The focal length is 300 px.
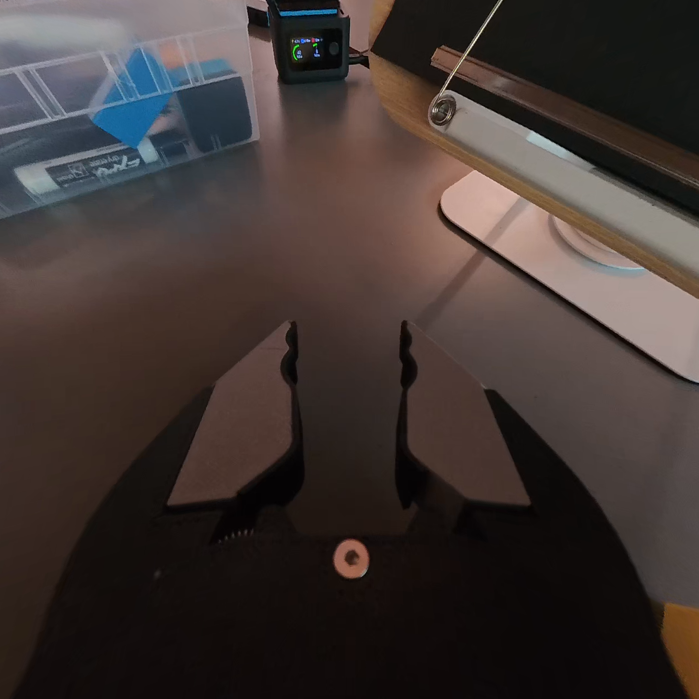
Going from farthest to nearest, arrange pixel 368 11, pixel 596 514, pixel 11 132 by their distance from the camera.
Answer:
pixel 368 11, pixel 11 132, pixel 596 514

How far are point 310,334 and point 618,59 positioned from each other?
0.179 meters

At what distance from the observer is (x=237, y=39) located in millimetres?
214

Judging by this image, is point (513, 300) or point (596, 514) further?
point (513, 300)

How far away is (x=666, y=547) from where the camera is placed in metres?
0.144

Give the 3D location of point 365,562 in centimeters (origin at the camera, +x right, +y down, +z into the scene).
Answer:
(0.3, 3.6, 5.0)

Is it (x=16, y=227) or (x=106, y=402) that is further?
(x=16, y=227)

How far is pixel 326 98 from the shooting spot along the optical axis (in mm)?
320

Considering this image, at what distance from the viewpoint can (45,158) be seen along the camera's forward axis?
21.2 centimetres

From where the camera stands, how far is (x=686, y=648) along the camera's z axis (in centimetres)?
11.8

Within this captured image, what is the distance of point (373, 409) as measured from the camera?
0.558ft

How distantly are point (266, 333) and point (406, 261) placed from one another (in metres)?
0.112

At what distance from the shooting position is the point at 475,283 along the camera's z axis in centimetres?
21.4

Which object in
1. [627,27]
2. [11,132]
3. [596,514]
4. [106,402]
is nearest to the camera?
[596,514]

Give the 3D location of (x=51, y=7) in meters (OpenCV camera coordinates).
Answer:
(-0.159, -0.182, 0.162)

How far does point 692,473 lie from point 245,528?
0.742ft

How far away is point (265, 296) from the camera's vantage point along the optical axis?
203mm

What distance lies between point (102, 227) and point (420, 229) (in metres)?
0.240

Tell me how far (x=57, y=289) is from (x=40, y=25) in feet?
0.469

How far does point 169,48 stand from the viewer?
0.200 m

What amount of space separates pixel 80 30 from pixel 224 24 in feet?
0.277

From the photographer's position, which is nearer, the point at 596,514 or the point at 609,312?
the point at 596,514

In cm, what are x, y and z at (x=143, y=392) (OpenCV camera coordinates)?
(-11.6, 2.4, 17.0)
